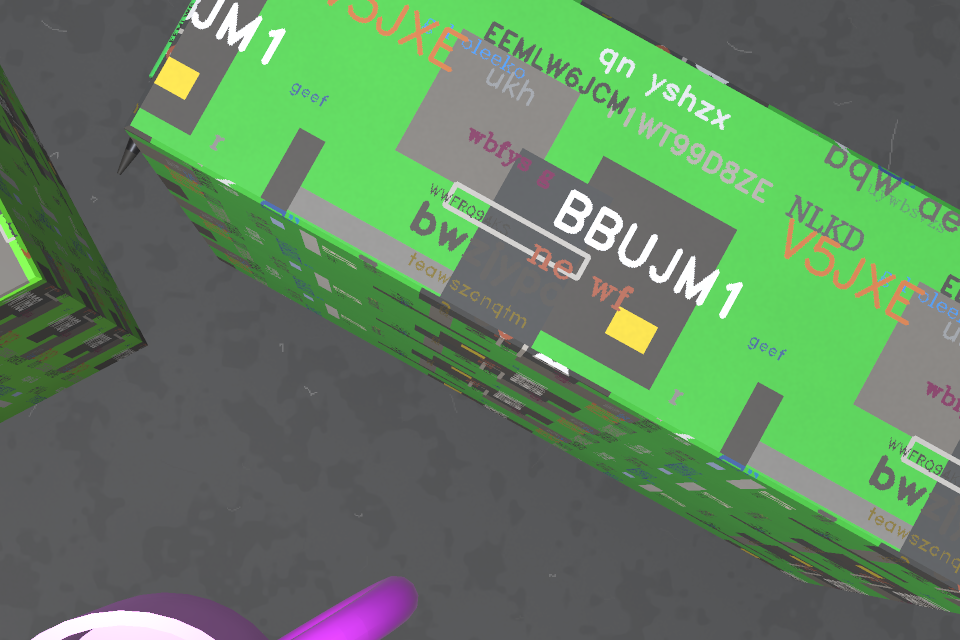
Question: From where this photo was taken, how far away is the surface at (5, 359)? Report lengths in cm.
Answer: Approx. 53.6 centimetres

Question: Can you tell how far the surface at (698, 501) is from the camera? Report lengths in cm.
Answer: Approx. 56.0 centimetres

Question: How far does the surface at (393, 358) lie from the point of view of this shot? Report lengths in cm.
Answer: Approx. 65.6 centimetres

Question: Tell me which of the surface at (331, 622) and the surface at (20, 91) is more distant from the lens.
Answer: The surface at (20, 91)

